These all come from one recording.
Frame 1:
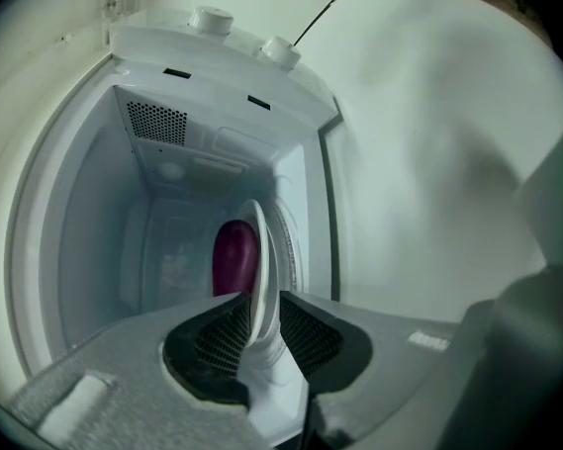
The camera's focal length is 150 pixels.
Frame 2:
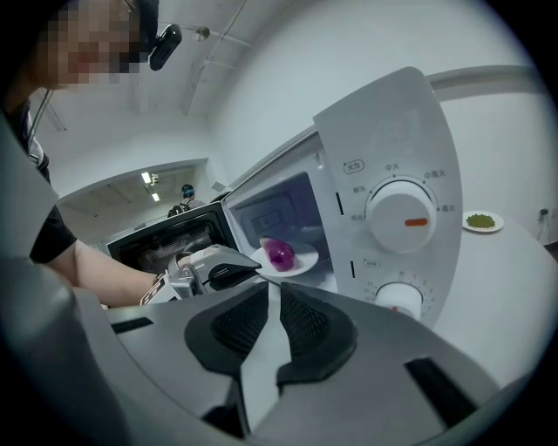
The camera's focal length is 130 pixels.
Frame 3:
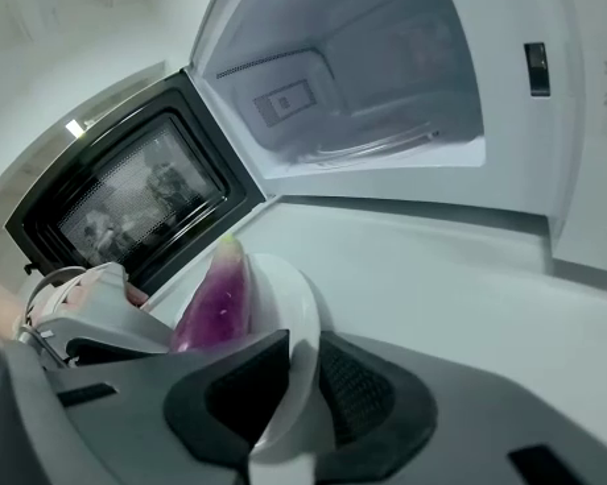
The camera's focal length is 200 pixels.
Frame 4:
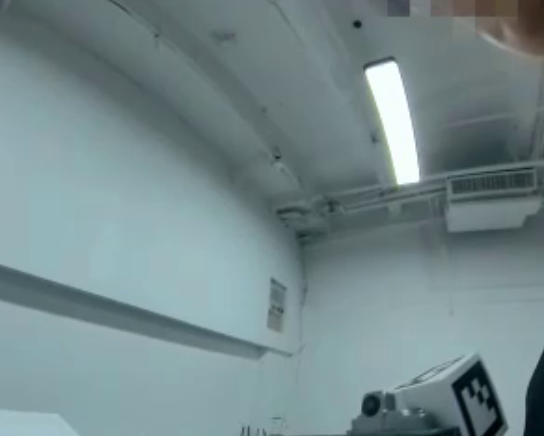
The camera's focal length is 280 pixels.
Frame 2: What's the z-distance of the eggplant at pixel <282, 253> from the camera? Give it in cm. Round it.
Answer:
21 cm
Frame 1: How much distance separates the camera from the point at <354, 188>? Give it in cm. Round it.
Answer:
15 cm
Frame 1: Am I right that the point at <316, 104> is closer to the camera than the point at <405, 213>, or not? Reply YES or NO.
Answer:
NO
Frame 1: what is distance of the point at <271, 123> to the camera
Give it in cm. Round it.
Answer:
13 cm
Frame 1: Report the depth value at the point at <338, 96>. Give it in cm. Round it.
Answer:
16 cm
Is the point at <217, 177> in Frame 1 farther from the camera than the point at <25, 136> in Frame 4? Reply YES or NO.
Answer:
NO
